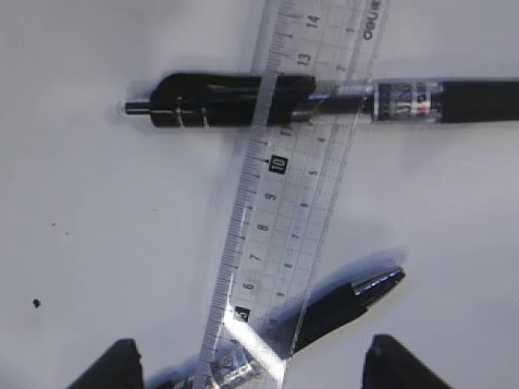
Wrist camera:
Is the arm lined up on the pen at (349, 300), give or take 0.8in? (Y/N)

N

